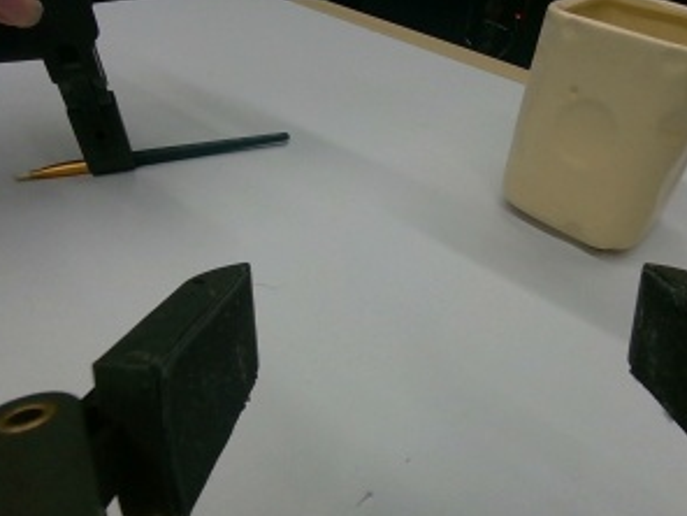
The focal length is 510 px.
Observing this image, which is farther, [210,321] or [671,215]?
[671,215]

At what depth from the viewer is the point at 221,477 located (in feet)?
0.546

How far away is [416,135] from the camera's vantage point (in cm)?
35.4

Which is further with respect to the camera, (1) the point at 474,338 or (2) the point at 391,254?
(2) the point at 391,254

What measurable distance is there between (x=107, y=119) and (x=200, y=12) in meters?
0.325

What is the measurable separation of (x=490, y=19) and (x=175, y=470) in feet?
6.823

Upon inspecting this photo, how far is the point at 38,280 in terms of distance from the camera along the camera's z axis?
0.233 metres

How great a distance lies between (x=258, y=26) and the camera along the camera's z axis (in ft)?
1.701

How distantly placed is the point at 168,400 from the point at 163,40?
47.4 centimetres

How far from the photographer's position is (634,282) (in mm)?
243

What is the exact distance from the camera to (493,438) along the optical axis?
17.7cm

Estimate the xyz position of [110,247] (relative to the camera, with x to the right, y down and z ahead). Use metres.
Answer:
(-0.109, -0.005, 0.251)

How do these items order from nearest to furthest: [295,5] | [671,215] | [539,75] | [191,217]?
[539,75] < [191,217] < [671,215] < [295,5]

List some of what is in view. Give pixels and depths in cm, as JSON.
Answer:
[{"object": "pencil", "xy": [212, 145], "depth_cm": 32.1}, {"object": "cup", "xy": [616, 112], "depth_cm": 21.2}]

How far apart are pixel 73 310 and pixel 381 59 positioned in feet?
1.170

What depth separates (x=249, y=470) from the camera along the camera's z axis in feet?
0.551

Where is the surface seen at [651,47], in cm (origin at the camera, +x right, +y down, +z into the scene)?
(12.5, -8.5, 19.1)

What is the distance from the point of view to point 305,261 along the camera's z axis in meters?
0.247
